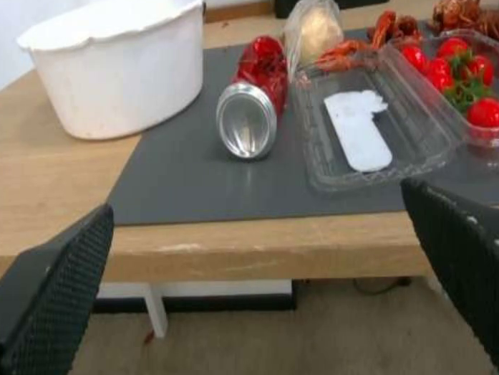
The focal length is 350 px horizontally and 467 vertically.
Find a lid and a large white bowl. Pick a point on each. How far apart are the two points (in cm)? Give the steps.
Lid: pixel (246, 114), depth: about 30.9 cm
Large white bowl: pixel (117, 60), depth: about 36.1 cm
Offset across the image: about 13.9 cm
Depth offset = 36.1 - 30.9 = 5.2 cm
Distance = sqrt(offset across the image^2 + depth offset^2) = sqrt(13.9^2 + 5.2^2) = 14.8 cm
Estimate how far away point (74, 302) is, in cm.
9.2
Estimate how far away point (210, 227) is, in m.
0.269
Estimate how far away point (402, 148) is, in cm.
29.1
